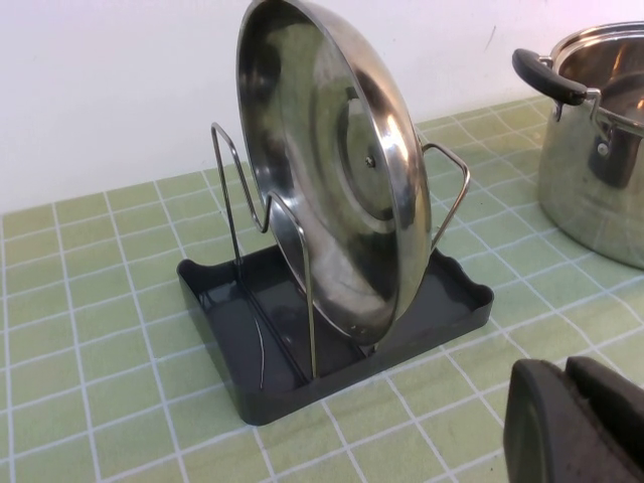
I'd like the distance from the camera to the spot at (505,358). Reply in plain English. From the viewpoint of this photo, the spot at (505,358) is 423 millimetres away.
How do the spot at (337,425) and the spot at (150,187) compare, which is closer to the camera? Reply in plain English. Of the spot at (150,187) and the spot at (337,425), the one nearer the lens is the spot at (337,425).
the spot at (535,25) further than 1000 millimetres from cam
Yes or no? no
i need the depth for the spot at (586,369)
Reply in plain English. The spot at (586,369) is at a depth of 104 millimetres.
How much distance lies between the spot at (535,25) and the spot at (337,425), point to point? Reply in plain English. In the real scene, the spot at (535,25) and the spot at (337,425) are separated by 503 millimetres, point to point.
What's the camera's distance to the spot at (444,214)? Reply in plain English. The spot at (444,214) has a depth from the camera of 549 millimetres.
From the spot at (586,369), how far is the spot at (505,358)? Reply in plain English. Measured in 3D, the distance from the spot at (586,369) to the spot at (505,358) is 334 millimetres.
